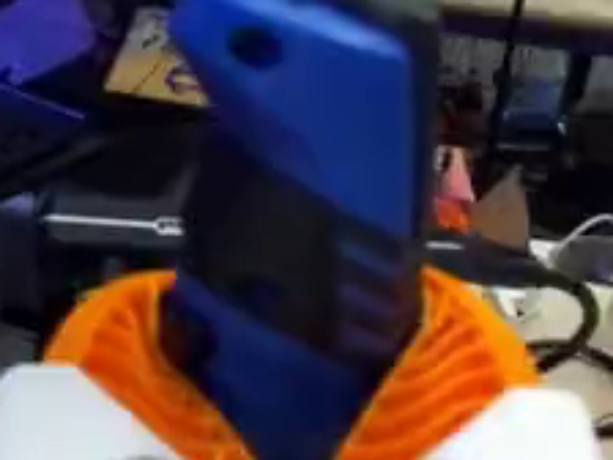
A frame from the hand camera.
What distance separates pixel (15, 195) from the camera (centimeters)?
87.5 centimeters.
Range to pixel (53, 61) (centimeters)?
That's 100.2 centimeters.
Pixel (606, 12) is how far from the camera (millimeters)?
Approximately 2212 millimeters.
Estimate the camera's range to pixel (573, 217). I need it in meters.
About 2.626 meters from the camera.
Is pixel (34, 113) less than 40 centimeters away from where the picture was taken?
No
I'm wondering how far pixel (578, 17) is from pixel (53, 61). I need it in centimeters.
147.4 centimeters or so.
